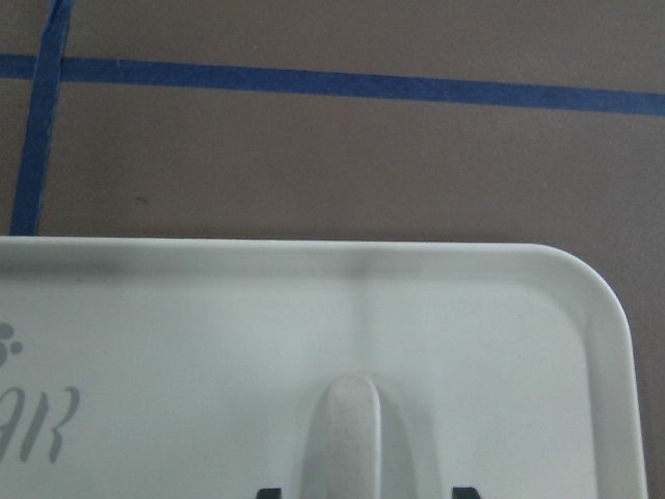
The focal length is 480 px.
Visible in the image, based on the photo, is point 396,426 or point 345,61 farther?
point 345,61

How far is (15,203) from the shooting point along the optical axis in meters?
0.172

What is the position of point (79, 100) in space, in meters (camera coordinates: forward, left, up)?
(0.181, 0.095, 0.057)

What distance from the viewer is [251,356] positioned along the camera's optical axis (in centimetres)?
16.5

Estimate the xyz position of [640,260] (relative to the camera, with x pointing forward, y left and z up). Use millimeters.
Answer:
(182, -116, -3)

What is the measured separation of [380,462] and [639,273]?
4.67 inches

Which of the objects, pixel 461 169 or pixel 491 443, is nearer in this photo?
pixel 491 443

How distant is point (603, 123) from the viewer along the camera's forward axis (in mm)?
192

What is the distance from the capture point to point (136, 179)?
0.579ft

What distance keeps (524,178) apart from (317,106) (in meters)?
0.084

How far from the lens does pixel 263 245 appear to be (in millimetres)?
165

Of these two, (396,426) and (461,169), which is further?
(461,169)

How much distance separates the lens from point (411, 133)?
18.6cm

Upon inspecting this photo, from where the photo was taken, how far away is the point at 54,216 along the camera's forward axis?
172mm

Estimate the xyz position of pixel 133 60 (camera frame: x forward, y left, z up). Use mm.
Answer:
(185, 77, 74)

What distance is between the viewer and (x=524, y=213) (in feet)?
0.599

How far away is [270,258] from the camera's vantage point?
0.167m

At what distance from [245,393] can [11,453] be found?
0.076m

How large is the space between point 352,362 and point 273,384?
0.091 feet

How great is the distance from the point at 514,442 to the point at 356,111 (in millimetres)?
132

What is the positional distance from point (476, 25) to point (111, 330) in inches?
7.15
